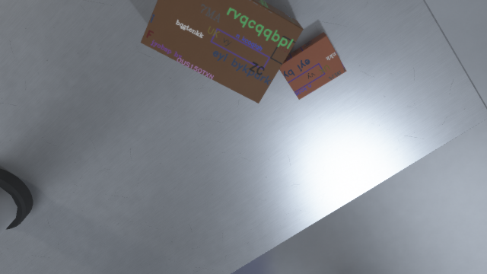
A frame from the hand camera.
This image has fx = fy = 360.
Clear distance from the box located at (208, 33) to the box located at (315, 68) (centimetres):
0.4 centimeters
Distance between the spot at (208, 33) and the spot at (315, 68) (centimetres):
12.1 centimeters
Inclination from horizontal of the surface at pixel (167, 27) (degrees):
0°
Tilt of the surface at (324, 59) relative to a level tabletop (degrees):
0°
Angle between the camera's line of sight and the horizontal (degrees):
63°
